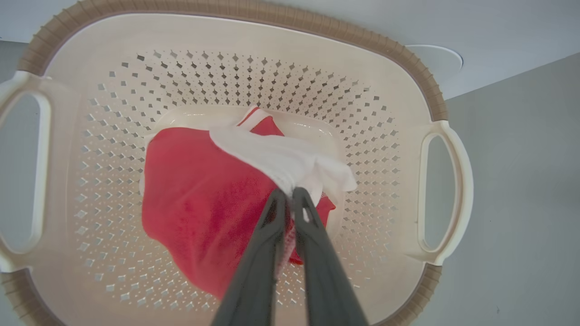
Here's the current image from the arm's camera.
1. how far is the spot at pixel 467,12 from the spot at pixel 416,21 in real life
3.8 cm
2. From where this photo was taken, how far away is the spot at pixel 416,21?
18.5 cm
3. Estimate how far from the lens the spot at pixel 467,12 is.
16.8 cm
